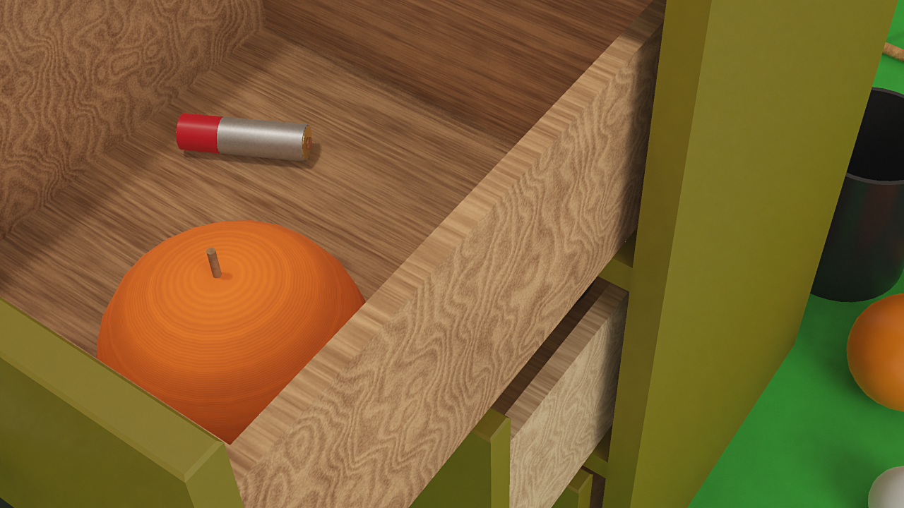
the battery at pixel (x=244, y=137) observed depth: 18.6 inches
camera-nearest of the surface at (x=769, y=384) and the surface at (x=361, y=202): The surface at (x=361, y=202)
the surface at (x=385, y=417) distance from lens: 13.3 inches
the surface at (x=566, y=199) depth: 15.1 inches
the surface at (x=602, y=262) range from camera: 17.4 inches
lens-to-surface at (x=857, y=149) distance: 31.2 inches
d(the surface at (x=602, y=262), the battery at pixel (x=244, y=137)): 5.7 inches
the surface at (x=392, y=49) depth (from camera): 19.5 inches
